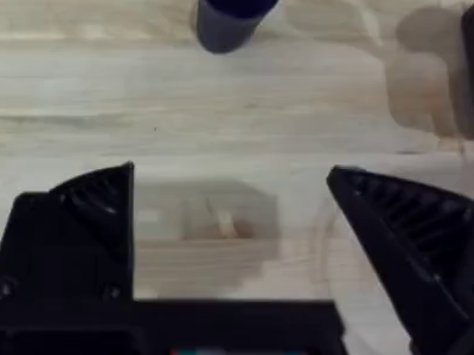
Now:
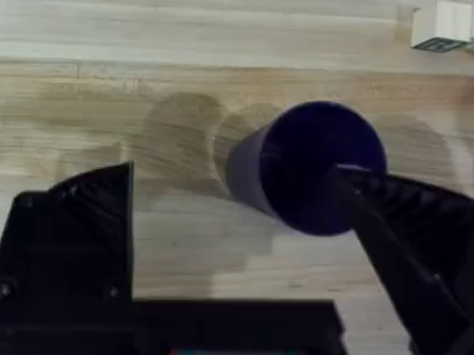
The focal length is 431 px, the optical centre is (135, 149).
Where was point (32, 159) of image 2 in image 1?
[67, 29]
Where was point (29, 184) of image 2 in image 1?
[65, 44]
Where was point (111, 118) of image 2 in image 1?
[119, 2]
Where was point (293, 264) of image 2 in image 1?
[246, 91]
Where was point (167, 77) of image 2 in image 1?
out of view
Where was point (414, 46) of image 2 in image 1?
out of view
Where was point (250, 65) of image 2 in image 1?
out of view
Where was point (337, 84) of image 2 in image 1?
out of view
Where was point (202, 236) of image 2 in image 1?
[181, 74]
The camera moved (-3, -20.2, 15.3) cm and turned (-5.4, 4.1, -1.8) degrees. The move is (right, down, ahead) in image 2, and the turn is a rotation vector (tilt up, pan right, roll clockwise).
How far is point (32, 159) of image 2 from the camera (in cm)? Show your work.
Match in image 1: (67, 29)
Lens distortion: small
Corrected for the turn = (67, 29) rotated by (5.4, -4.1, 1.8) degrees = (37, -21)
Shift in y = -21 − 159 = -180 px
Pixels from centre = -21 − 149 = -170 px
Depth = (focal length × move down − pixels from centre × move ahead) / shift = (431 × (-20.2) − (-170) × 15.3) / (-180) = (-8706.2 − (-2601)) / (-180) = -6105.2 / (-180) = 33.9 cm
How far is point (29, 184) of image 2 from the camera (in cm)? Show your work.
Match in image 1: (65, 44)
Lens distortion: small
Corrected for the turn = (65, 44) rotated by (5.4, -4.1, 1.8) degrees = (35, -5)
Shift in y = -5 − 184 = -189 px
Pixels from centre = -5 − 149 = -154 px
Depth = (focal length × move down − pixels from centre × move ahead) / shift = (431 × (-20.2) − (-154) × 15.3) / (-189) = (-8706.2 − (-2356.2)) / (-189) = -6350 / (-189) = 33.6 cm
